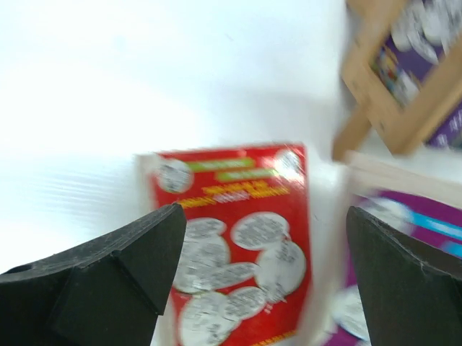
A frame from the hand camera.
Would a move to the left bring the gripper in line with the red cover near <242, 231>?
yes
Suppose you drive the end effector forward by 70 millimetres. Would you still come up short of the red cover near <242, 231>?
no
